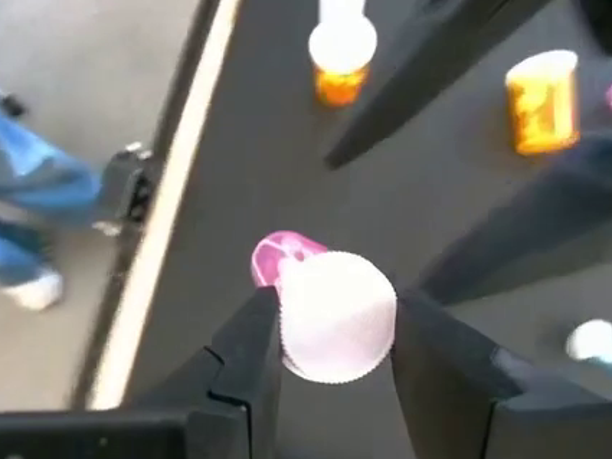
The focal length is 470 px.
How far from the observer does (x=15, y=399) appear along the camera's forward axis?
1194mm

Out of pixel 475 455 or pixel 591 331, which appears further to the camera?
pixel 591 331

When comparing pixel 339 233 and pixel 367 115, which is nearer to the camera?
pixel 367 115

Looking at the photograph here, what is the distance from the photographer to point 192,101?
42.1 centimetres

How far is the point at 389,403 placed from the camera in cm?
35.9

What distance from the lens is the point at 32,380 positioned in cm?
120.4

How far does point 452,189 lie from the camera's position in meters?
0.393

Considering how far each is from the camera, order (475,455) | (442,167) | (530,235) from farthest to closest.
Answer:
1. (442,167)
2. (530,235)
3. (475,455)

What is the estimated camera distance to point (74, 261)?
1272 mm

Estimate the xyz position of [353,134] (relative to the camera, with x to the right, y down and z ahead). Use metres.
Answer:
(0.010, -0.020, 0.098)

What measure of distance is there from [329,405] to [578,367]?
19.3 cm

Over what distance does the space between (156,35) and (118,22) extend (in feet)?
0.429

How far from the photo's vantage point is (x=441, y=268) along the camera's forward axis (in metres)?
0.121

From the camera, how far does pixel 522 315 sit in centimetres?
36.8

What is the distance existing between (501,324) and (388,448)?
13.0cm

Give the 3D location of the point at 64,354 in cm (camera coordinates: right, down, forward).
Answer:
(-63.7, 33.0, 121.7)

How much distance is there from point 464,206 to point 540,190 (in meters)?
0.271
